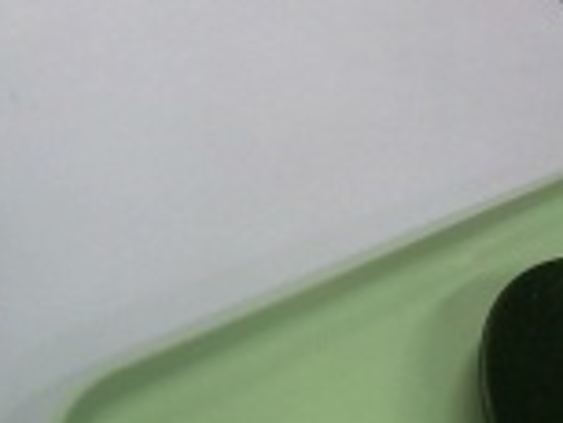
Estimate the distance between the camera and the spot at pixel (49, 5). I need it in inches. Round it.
14 inches.
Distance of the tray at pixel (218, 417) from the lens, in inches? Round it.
9 inches.
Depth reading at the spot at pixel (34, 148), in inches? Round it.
11 inches.
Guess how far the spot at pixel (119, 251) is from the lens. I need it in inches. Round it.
11 inches.
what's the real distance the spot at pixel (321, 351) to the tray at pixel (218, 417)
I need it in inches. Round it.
2 inches.
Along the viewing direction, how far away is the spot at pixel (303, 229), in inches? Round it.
12 inches.
